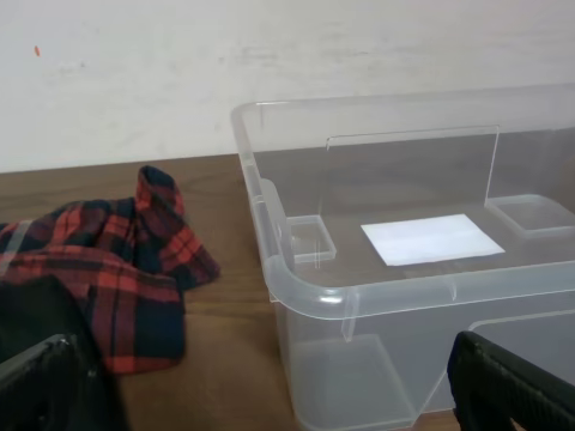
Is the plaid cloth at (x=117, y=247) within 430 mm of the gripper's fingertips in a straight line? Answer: yes
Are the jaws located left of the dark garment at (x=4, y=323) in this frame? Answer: no
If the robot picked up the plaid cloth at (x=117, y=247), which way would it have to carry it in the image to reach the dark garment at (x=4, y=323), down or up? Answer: down
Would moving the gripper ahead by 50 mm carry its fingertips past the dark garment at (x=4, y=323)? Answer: no
